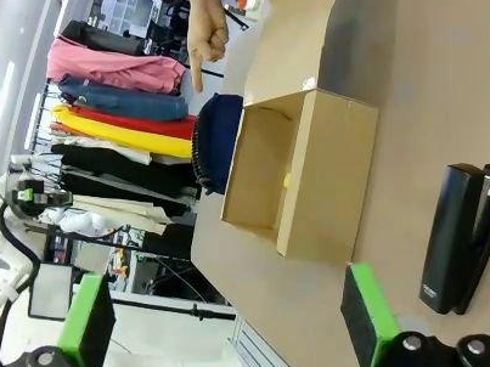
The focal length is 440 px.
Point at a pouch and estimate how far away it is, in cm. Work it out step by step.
Location: (217, 142)
Endpoints: (204, 188), (223, 93)
Size in the image = sqrt((223 - 204)**2 + (188 - 93)**2) = 97 px
True size ~ 20.8 cm
Depth = focal length * true size / size in the image = 440 * 20.8 / 97 = 94.4 cm
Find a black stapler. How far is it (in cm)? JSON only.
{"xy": [466, 237], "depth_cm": 28.0}
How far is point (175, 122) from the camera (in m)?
2.158
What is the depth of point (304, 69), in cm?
49.1
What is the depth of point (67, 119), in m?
1.999
